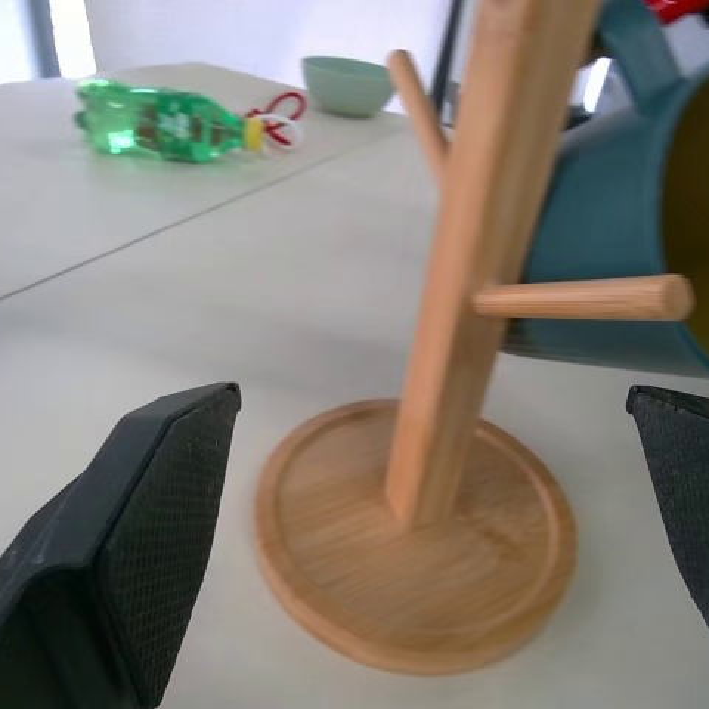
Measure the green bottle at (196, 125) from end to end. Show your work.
Real size ≈ 15.2 cm
Opposite edges: (79, 113), (261, 133)
Apparent size = √((261 − 79)² + (133 − 113)²) = 183 px
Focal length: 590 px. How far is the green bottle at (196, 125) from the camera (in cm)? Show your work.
Depth = focal length × real size / apparent size = 590 × 15.2 / 183 = 49.0 cm
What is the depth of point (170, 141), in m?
0.496
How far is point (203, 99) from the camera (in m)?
0.495
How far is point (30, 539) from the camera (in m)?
0.060
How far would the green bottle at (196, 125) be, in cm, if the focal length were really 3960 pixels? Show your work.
Depth = focal length × real size / apparent size = 3960 × 15.2 / 183 = 328.9 cm
